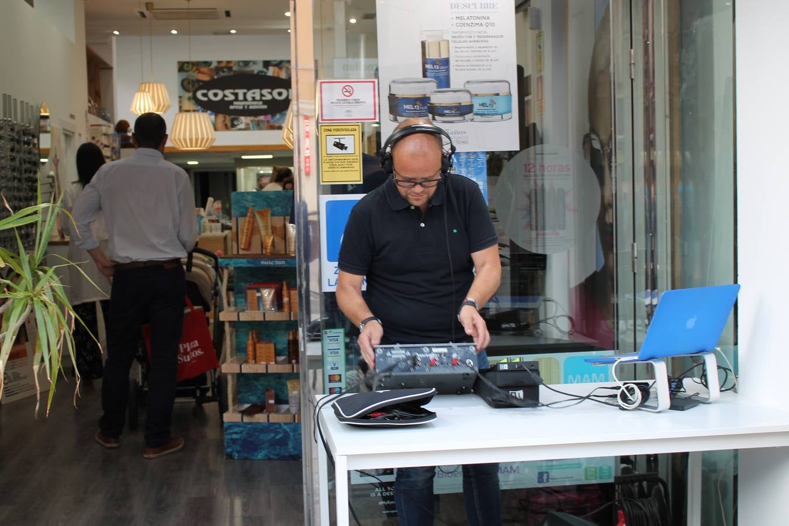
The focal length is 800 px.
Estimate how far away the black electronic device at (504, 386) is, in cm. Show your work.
Opposite edges: (474, 383), (542, 383)
True size: about 18.1 cm
Size in the image = 542 - 474 = 68 px
Distance = focal length * true size / size in the image = 800 * 18.1 / 68 = 212.9 cm
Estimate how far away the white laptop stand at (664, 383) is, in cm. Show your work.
Opposite edges: (614, 379), (718, 371)
True size: about 27.5 cm
Size in the image = sqrt((718 - 614)^2 + (379 - 371)^2) = 104 px
Distance = focal length * true size / size in the image = 800 * 27.5 / 104 = 211.5 cm
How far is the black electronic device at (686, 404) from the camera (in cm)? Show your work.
Opposite edges: (670, 402), (700, 403)
True size: about 8.2 cm
Size in the image = sqrt((700 - 670)^2 + (403 - 402)^2) = 30 px
Distance = focal length * true size / size in the image = 800 * 8.2 / 30 = 218.7 cm
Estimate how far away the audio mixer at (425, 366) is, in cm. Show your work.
Opposite edges: (372, 372), (478, 369)
True size: about 28.8 cm
Size in the image = sqrt((478 - 372)^2 + (372 - 369)^2) = 106 px
Distance = focal length * true size / size in the image = 800 * 28.8 / 106 = 217.4 cm
